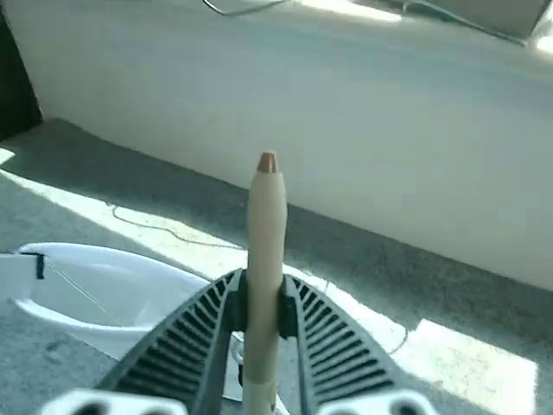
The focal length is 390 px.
Compute the depth of the spot at [475, 20] in camera coordinates. Use centimeters. No need to be exact. Say it as you would aloud.
Answer: thirty-three centimetres
distance camera the spot at [361, 343]
Use centimeters. No need to be exact. Say it as you would aloud.
Answer: nine centimetres
What's the camera's distance to the spot at [99, 163] (centimeters)? No need to be exact. Say it as you would aloud.
Answer: sixty-two centimetres
